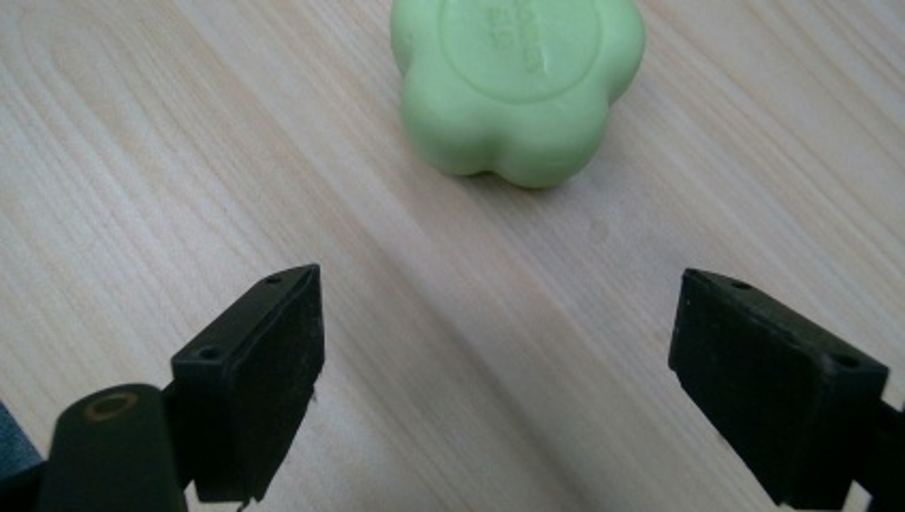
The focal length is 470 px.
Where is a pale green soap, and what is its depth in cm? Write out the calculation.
Location: (519, 67)
Edges: (402, 93), (620, 93)
Size in pixels = 620 - 402 = 218 px
True size ≈ 5.4 cm
Distance = focal length · true size / size in pixels = 470 · 5.4 / 218 = 11.6 cm
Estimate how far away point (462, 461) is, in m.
0.131
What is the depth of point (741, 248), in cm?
14.2
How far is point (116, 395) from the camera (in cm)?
6.2
